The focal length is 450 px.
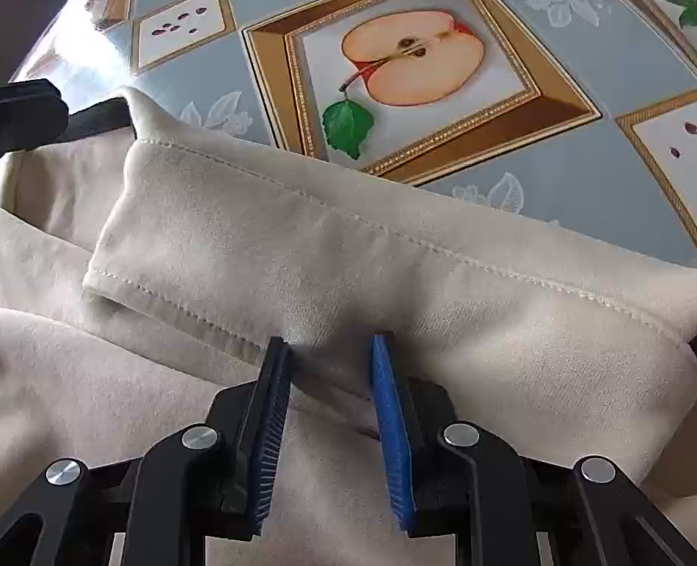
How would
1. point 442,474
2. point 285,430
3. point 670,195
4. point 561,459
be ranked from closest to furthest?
1. point 442,474
2. point 561,459
3. point 285,430
4. point 670,195

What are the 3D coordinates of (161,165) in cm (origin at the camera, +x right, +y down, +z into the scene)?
(-6.5, -4.0, 14.3)

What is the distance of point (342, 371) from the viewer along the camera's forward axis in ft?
0.41

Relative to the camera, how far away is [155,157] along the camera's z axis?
0.471ft

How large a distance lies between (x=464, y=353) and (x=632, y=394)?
47 mm

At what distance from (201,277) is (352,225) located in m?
0.05

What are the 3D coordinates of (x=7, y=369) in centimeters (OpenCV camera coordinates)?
(-13.8, 3.9, 14.3)

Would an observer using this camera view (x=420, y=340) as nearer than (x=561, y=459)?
No

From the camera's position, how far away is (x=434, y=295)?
124 mm

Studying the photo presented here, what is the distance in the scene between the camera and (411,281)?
0.13 m

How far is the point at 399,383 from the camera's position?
0.10 meters

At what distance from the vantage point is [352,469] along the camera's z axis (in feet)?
0.38

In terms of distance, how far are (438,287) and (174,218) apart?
85mm

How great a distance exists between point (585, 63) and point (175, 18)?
0.784 feet

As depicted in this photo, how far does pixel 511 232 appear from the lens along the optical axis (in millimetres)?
128

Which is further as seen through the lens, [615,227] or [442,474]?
[615,227]

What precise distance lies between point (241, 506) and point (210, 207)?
0.315 feet

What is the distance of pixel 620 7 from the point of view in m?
0.18

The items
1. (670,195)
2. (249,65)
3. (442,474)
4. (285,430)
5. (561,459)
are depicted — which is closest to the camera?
(442,474)

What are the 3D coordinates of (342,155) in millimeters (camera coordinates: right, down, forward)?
(-2, -50, 174)

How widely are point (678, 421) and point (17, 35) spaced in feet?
4.84

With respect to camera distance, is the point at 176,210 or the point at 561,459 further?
the point at 176,210

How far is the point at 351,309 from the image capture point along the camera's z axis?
0.411 feet
